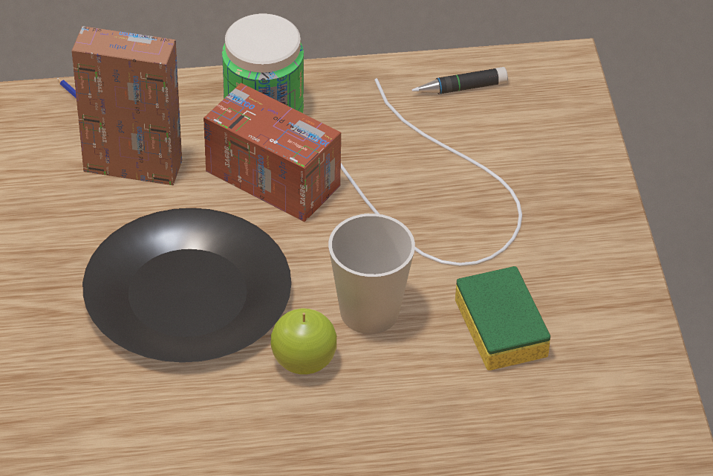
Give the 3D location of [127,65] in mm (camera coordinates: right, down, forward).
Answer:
(-217, -163, 2160)

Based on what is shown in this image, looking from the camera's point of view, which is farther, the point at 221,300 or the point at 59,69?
the point at 59,69

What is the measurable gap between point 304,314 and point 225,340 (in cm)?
9.3

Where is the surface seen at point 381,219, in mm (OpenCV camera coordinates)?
(23, -18, 2116)

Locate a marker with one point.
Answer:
[465, 81]

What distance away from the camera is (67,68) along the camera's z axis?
366.5 centimetres

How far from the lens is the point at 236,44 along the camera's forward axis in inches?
88.96

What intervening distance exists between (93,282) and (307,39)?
1.62 meters

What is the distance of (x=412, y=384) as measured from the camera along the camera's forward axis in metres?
2.10

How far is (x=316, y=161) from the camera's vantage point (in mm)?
2197

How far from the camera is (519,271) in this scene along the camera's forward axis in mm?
2196

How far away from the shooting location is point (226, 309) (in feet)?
7.05

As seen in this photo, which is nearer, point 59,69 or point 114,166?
point 114,166

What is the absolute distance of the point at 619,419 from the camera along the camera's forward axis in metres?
2.07

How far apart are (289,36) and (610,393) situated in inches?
19.20

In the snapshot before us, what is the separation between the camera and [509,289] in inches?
84.21

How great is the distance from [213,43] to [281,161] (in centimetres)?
154.4

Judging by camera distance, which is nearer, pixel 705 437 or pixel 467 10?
pixel 705 437
